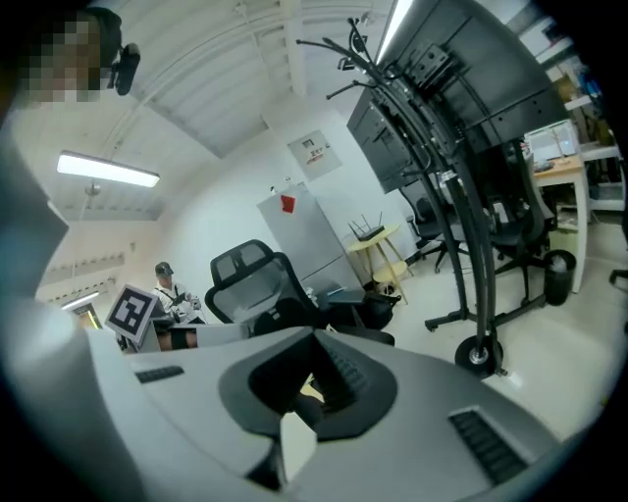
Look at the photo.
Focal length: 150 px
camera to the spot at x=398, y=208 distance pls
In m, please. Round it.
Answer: about 1.73 meters
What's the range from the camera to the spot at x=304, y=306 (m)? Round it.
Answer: about 0.86 meters
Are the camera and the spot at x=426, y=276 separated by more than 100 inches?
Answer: no
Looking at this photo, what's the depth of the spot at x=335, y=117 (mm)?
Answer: about 1613 millimeters
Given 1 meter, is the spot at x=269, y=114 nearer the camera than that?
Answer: no
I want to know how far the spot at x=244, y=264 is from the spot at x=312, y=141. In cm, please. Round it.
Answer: about 173 centimeters
